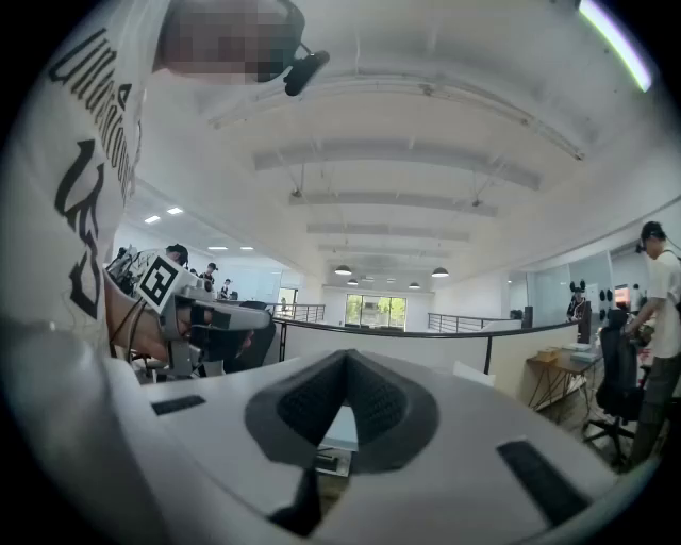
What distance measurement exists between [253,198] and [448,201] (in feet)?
15.191

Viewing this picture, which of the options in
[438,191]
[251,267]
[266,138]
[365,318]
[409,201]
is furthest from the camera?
[365,318]

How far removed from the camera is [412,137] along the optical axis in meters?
1.984

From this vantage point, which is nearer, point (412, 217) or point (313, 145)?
point (313, 145)

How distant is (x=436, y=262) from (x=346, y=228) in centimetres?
431.3

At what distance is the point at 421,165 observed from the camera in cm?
257.0

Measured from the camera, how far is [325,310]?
6.944 meters

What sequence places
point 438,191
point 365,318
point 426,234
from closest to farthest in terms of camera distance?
point 438,191
point 426,234
point 365,318

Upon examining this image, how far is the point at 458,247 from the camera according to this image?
5246mm

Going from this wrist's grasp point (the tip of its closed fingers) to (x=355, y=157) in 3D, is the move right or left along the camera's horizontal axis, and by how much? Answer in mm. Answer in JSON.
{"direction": "right", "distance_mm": 171}

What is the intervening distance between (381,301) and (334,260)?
9.233 ft

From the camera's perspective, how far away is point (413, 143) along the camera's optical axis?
2.086 metres

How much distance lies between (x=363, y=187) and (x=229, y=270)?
6.190m

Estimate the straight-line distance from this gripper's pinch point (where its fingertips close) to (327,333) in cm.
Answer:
126.7

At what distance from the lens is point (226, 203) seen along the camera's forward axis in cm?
243.4

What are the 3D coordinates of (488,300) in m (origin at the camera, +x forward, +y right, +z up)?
(3.736, 4.178, -0.900)

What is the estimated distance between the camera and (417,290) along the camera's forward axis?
7.124 metres

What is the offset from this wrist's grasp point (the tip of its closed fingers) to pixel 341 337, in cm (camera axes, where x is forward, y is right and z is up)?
(114.5, -3.4, -50.3)

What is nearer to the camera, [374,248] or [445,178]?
[445,178]

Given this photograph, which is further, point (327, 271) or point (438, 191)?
point (327, 271)

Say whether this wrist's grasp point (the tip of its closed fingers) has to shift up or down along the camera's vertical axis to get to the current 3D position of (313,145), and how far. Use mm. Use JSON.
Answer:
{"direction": "up", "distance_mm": 2174}

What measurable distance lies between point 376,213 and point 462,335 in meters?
3.926

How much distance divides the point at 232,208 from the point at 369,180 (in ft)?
9.466

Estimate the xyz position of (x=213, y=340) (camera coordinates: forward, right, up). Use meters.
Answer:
(0.196, -0.207, -0.109)

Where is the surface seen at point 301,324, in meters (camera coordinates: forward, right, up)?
(1.321, -0.384, -0.469)

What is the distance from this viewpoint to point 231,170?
2357mm

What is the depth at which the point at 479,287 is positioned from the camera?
4.235 metres
